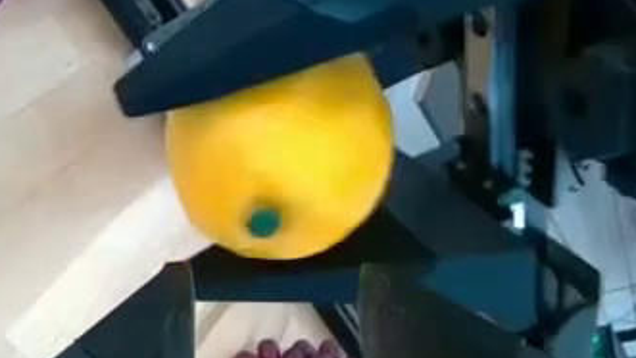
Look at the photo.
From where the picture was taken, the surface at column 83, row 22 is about 17.8 in away.
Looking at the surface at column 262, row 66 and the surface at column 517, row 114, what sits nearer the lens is the surface at column 262, row 66.
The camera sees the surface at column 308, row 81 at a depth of 4.7 in.
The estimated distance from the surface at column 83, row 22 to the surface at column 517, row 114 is 15.3 in.
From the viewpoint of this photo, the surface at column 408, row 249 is 5.8 in away.
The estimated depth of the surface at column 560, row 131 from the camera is 5.7 in.
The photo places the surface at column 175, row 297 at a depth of 3.6 in.
